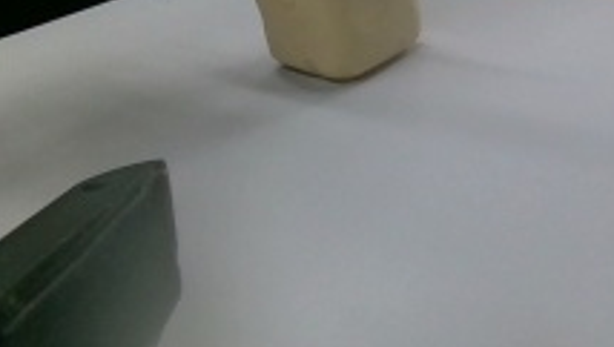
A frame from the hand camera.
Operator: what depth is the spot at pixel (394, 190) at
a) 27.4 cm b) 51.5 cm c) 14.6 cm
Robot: a)
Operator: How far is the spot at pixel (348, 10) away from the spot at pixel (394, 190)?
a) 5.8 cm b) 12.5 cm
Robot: b)
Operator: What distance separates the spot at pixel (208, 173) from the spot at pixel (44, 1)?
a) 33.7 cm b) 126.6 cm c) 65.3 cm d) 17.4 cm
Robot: c)
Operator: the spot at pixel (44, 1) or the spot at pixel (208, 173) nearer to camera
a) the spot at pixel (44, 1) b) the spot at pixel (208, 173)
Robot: b)
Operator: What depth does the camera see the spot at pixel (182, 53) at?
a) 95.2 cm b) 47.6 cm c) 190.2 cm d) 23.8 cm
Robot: b)
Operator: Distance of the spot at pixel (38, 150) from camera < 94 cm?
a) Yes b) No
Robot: a)
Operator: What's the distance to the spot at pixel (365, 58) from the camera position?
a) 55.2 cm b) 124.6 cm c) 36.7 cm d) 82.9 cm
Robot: c)
